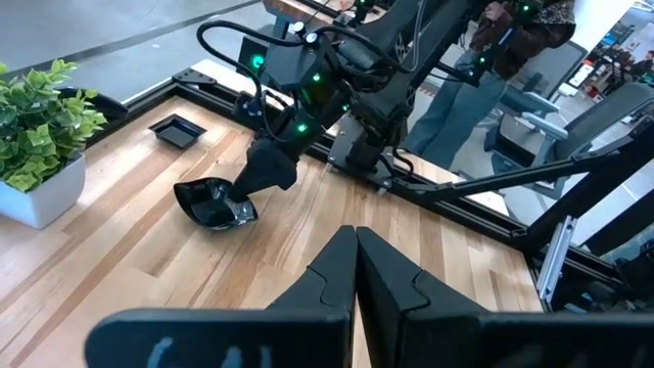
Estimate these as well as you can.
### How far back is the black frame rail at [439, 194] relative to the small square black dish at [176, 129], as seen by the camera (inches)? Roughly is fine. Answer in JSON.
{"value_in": 4}

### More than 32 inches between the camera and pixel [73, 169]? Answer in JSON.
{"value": false}

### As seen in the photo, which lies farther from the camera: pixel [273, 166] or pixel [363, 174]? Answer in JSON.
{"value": "pixel [363, 174]"}

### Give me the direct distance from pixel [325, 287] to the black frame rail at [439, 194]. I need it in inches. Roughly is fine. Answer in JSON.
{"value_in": 23}

